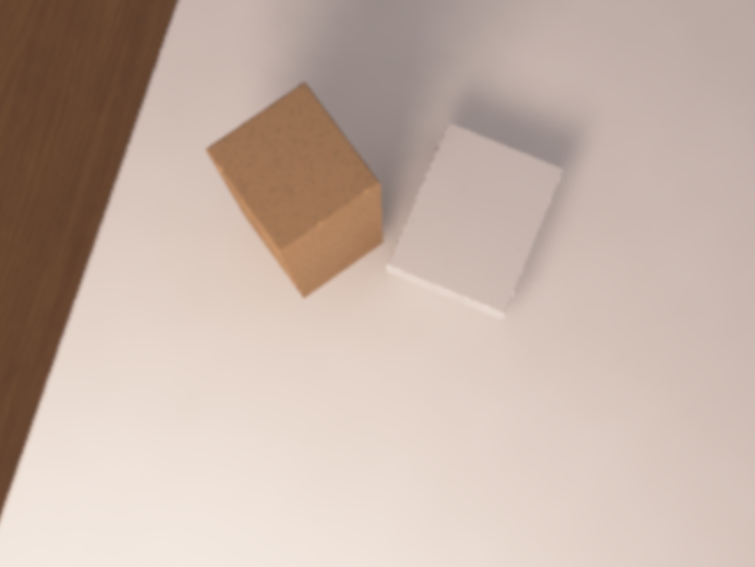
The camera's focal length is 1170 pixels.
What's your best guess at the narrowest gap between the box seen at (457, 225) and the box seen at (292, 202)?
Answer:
8 millimeters
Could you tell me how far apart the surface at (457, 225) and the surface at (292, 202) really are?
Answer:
150 millimeters
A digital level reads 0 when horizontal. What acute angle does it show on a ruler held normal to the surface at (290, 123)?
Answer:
90°
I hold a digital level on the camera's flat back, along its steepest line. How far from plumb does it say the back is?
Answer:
81°
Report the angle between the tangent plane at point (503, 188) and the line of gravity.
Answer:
90°
